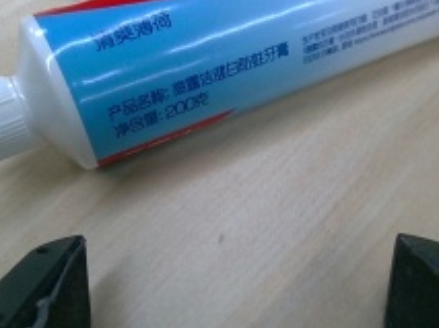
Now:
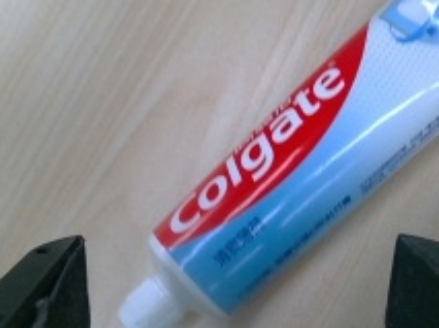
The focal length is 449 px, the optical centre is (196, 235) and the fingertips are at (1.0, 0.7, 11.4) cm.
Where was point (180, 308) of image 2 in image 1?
[33, 125]
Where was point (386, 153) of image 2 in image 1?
[341, 11]
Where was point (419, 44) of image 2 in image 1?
out of view
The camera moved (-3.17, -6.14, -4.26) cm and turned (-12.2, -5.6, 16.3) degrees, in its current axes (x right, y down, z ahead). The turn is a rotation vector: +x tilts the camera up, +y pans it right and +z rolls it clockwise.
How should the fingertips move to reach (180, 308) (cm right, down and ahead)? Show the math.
Match in image 1: (33, 125)
Lens distortion: small
With the camera's turn undone = (33, 125) rotated by (12.2, 5.6, -16.3) degrees = (33, 71)
Disparity in y = 71 - 308 = -237 px
Pixels from centre = 71 - 235 = -164 px
Depth = (focal length * move down - pixels from centre * move ahead) / disparity = (449 * (-6.14) - (-164) * (-4.26)) / (-237) = (-2756.86 - 698.64) / (-237) = -3455.5 / (-237) = 14.6 cm
Right of the camera = (x - centre x) * depth / focal length = (180 - 196) * 14.6 / 449 = -0.5 cm
Down from the camera = (y - centre y) * depth / focal length = (308 - 235) * 14.6 / 449 = 2.4 cm
From the fingertips = (right, down, depth) - fingertips = (-0.5, 2.4, 14.6) - (1.0, 0.7, 11.4) = (-1.5, 1.7, 3.2) cm
Between the fingers? no
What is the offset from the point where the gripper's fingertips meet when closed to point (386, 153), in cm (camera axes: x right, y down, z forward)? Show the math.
Match in image 1: (341, 11)
Lens distortion: small
With the camera's turn undone = (341, 11) rotated by (12.2, 5.6, -16.3) degrees = (320, -182)
Disparity in y = -182 - 153 = -335 px
Pixels from centre = -182 - 235 = -417 px
Depth = (focal length * move down - pixels from centre * move ahead) / disparity = (449 * (-6.14) - (-417) * (-4.26)) / (-335) = (-2756.86 - 1776.42) / (-335) = -4533.28 / (-335) = 13.5 cm
Right of the camera = (x - centre x) * depth / focal length = (386 - 196) * 13.5 / 449 = 5.7 cm
Down from the camera = (y - centre y) * depth / focal length = (153 - 235) * 13.5 / 449 = -2.5 cm
From the fingertips = (right, down, depth) - fingertips = (5.7, -2.5, 13.5) - (1.0, 0.7, 11.4) = (4.7, -3.2, 2.1) cm
Between the fingers? no
